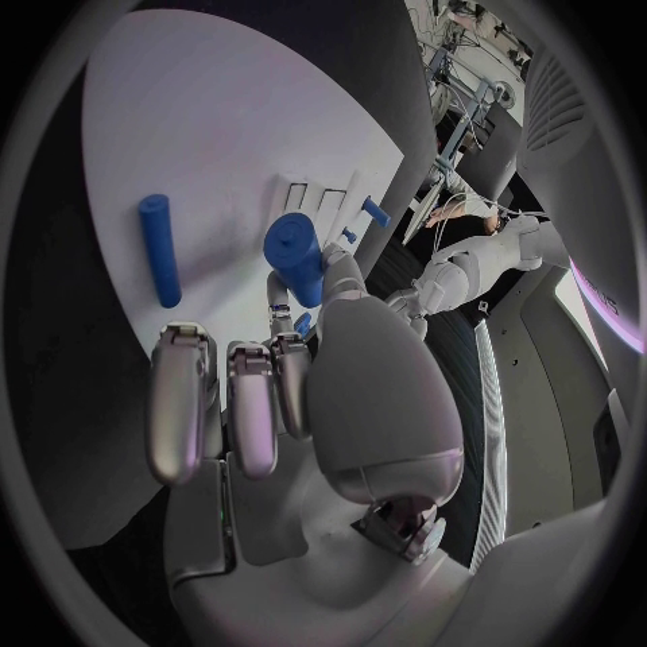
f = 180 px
> Depth reading at point column 174, row 263? Use a full sentence.
The camera is separated from point column 174, row 263 by 7.6cm.
> Quick one: point column 204, row 264 or the loose blue peg at column 158, row 247, which is farther out from the camera? Use a full sentence.
In this photo, of the loose blue peg at column 158, row 247 and point column 204, row 264, the more distant one is point column 204, row 264.
> Between the loose blue peg at column 158, row 247 and point column 430, row 157, what's the distance? Use a full sentence.
The distance from the loose blue peg at column 158, row 247 to point column 430, row 157 is 66.4cm.
> Let me check the distance from point column 233, row 254 to point column 174, row 263. Use a full sentence.
Point column 233, row 254 and point column 174, row 263 sit about 5.5cm from each other.
> Depth reading at point column 237, row 216? Use a full sentence.
The depth of point column 237, row 216 is 10.9cm.
> point column 216, row 228 further than 4.1cm from cam
yes
> What's the z-distance of point column 233, row 254 from the camera? Use a full sentence.
The image puts point column 233, row 254 at a depth of 12.7cm.
> Measure the straight-line distance from point column 204, row 264 to point column 216, row 228. Use a full sentence.
Point column 204, row 264 and point column 216, row 228 sit about 2.3cm from each other.
